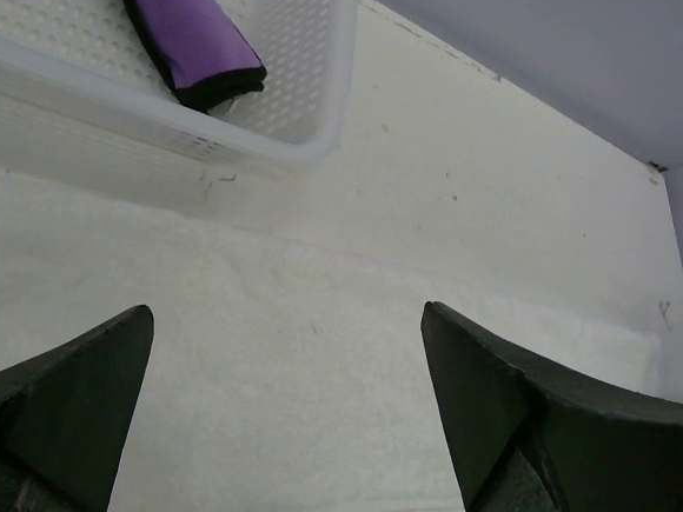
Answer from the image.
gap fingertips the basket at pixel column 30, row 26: 28.6 cm
